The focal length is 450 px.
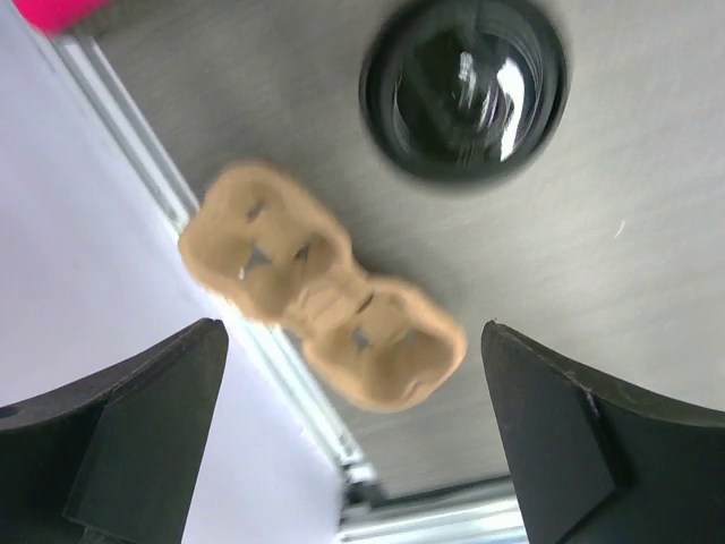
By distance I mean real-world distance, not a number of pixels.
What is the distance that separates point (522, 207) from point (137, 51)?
10.74 inches

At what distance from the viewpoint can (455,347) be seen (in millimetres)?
312

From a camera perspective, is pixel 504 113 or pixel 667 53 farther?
pixel 667 53

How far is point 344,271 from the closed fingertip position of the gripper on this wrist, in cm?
14.6

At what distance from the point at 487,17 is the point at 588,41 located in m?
0.130

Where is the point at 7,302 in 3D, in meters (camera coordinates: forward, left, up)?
(0.244, 0.198, -0.015)

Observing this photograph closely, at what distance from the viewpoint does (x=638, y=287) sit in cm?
32.5

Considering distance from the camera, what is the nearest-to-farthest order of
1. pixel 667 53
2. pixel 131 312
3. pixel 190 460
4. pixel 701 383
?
1. pixel 190 460
2. pixel 667 53
3. pixel 131 312
4. pixel 701 383

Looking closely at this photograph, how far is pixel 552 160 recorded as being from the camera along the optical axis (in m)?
0.288

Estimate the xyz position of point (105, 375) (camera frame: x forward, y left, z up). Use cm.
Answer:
(9.4, 5.5, -2.2)

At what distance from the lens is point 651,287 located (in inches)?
12.74

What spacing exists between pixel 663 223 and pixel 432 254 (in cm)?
15.8

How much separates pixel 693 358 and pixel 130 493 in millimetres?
405

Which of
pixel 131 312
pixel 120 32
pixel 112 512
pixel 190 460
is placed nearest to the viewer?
pixel 112 512

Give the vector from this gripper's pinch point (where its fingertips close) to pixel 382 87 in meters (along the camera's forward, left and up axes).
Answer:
(0.032, -0.011, 0.095)

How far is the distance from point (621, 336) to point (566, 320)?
0.046 metres

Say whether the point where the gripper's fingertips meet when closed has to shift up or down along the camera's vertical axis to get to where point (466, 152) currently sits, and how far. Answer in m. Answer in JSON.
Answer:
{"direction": "up", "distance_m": 0.070}

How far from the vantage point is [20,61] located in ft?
0.935

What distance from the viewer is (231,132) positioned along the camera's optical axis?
30.0 centimetres

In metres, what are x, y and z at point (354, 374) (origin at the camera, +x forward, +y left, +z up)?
(0.342, 0.007, -0.077)

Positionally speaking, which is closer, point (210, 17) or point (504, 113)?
point (504, 113)

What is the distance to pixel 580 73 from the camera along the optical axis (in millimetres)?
263

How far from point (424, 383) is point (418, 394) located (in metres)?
0.011

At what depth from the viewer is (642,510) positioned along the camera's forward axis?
0.068 metres

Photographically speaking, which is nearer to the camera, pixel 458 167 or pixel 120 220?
pixel 458 167

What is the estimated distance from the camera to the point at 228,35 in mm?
272

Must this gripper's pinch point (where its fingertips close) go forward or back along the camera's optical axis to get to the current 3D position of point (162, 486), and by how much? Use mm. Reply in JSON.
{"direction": "back", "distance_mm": 49}
